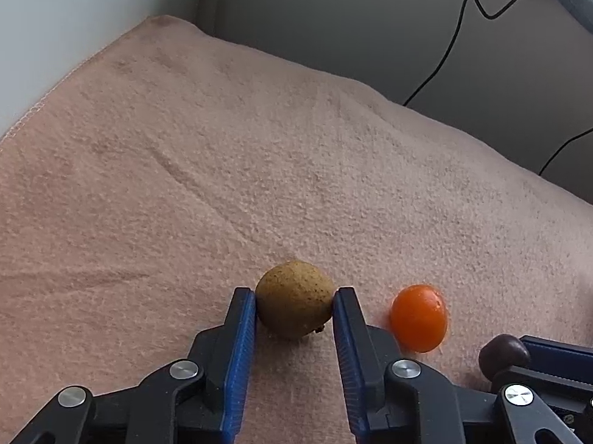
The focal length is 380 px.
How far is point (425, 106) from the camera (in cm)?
42.1
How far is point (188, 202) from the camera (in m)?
0.156
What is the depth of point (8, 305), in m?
0.098
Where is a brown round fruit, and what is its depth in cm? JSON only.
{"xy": [293, 296], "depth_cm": 11.8}
